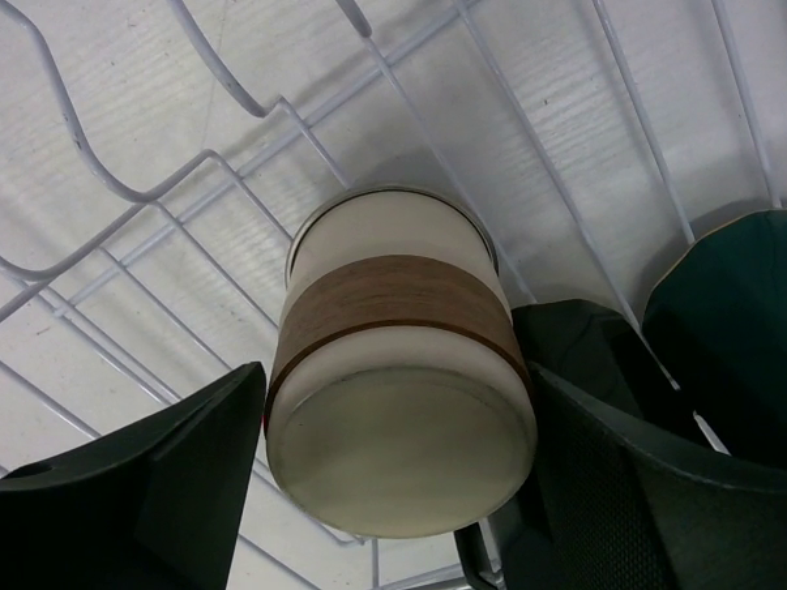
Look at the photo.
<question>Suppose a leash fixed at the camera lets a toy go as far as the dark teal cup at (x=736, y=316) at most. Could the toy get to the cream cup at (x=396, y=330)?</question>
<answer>yes</answer>
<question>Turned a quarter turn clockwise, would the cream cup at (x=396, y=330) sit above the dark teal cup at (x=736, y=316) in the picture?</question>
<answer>yes</answer>
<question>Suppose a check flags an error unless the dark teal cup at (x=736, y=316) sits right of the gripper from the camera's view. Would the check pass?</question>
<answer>yes</answer>
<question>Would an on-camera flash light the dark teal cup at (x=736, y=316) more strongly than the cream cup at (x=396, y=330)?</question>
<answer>no</answer>
